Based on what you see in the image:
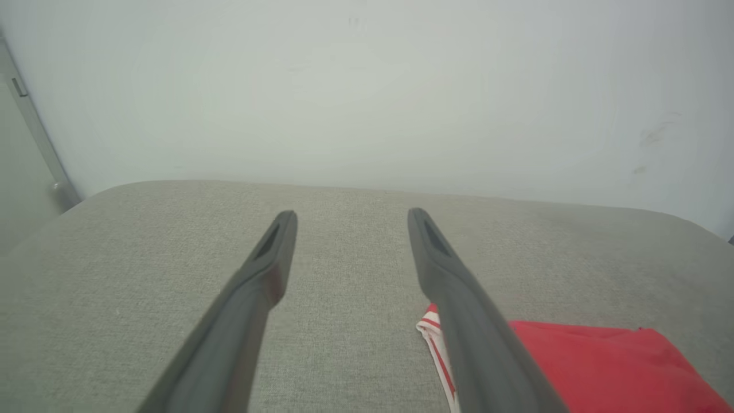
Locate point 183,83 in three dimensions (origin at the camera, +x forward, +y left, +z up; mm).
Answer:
(549, 360, 227)

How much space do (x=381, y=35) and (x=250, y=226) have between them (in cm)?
41.0

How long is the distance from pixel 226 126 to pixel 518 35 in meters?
0.611

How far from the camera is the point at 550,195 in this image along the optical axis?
2.322ft

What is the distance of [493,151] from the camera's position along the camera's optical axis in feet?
2.103

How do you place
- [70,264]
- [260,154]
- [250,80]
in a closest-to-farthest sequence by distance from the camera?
[70,264] < [250,80] < [260,154]

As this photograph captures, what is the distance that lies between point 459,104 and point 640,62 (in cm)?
38.6

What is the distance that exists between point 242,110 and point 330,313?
486 millimetres

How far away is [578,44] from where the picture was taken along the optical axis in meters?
0.530

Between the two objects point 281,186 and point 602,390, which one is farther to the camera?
point 281,186

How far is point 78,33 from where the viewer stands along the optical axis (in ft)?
1.625

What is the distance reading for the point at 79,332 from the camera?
22.2 cm

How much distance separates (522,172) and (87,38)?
3.119 ft

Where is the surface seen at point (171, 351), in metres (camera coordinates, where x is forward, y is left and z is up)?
(0.215, 0.153, -0.122)

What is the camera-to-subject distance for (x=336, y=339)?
23.8 cm

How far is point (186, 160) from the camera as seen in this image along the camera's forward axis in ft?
2.090

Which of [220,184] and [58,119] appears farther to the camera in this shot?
[58,119]

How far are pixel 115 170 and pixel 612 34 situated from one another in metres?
1.110

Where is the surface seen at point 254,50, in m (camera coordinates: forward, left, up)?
(0.521, 0.208, 0.276)

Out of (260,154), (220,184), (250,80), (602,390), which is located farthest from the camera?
(260,154)

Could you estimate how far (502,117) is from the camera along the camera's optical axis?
1.969 feet

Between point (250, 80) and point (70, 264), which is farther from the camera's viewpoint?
point (250, 80)

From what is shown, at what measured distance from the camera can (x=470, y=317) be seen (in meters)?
0.064
